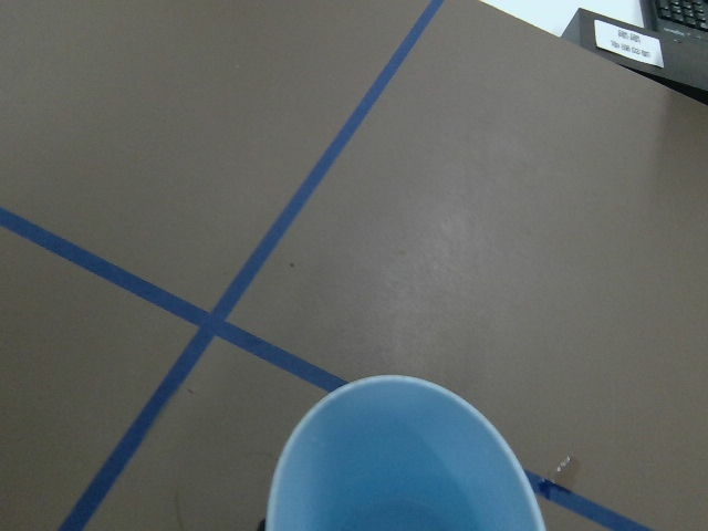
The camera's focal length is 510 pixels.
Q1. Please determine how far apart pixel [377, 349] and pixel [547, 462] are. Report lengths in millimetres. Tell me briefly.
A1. Estimated: 111 mm.

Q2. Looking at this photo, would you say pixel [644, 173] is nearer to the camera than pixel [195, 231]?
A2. no

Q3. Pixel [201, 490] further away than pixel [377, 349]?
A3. no

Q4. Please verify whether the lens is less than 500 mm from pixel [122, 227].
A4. yes

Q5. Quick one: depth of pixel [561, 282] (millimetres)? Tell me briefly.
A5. Estimated at 339 mm.

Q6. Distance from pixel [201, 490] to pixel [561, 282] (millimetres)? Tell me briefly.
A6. About 251 mm, straight-line.

